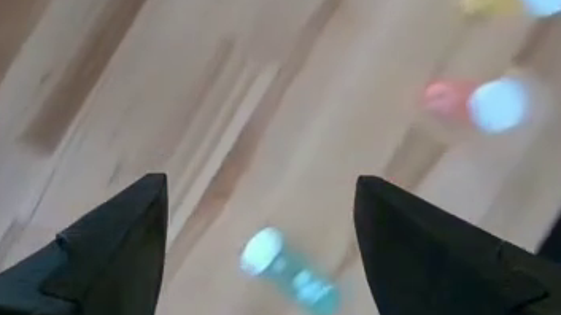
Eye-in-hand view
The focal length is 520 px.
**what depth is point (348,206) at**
Approximately 13.5 in.

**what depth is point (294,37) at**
Approximately 12.2 in.

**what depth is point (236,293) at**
Approximately 13.1 in.

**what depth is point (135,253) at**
Approximately 3.1 in.

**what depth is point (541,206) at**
Approximately 15.0 in.

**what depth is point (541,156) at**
Approximately 14.7 in.

